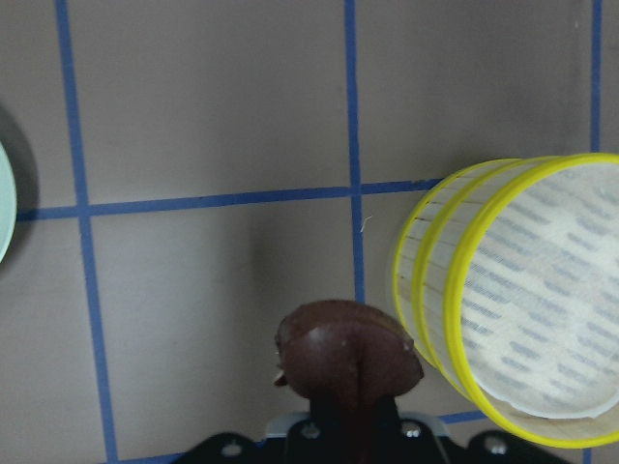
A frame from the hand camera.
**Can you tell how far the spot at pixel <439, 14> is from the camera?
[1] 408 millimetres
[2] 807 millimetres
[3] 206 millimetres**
1

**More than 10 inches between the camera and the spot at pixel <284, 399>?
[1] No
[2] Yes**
2

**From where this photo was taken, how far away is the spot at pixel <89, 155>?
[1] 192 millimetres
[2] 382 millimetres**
2

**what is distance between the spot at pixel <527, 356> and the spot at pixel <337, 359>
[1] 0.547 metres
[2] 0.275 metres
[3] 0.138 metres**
2

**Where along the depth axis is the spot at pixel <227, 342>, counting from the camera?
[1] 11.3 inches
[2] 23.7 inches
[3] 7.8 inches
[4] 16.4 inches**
4

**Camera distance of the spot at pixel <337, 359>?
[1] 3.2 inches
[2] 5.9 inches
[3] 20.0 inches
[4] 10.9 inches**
2

